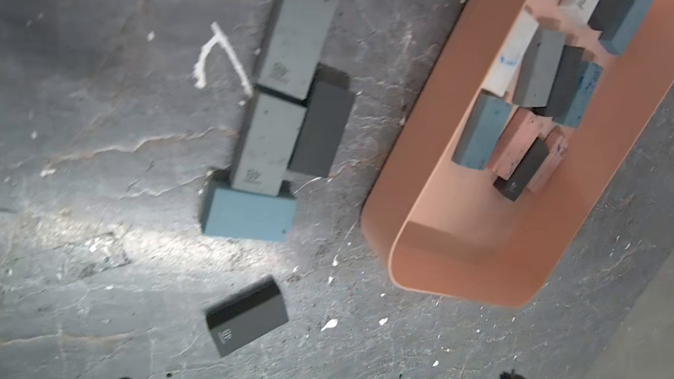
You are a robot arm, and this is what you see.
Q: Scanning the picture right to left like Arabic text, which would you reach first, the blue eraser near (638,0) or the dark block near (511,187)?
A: the blue eraser
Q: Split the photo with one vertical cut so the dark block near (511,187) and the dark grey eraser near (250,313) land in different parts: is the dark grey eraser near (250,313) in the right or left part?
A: left
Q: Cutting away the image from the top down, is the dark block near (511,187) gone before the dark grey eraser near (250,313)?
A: yes
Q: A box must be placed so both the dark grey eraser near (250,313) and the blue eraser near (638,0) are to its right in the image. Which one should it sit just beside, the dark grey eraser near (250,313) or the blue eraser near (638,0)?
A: the dark grey eraser
